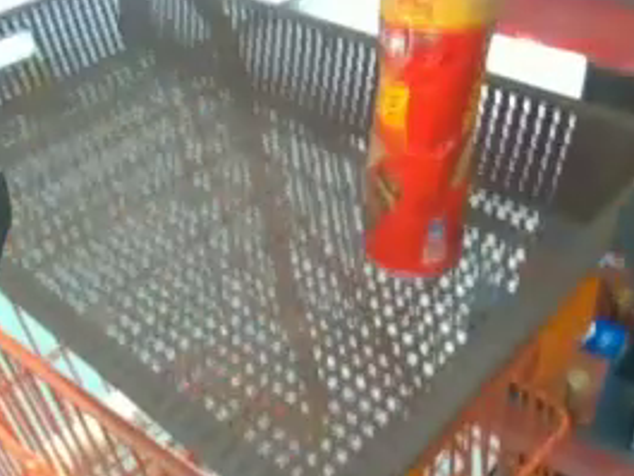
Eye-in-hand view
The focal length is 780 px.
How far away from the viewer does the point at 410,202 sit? Around 18.5 inches.
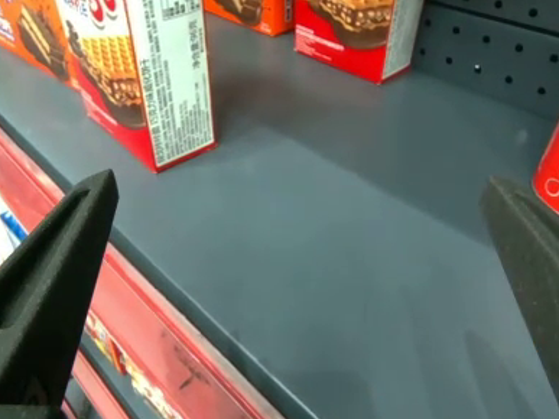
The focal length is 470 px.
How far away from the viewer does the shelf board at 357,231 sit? Around 10.8 inches.
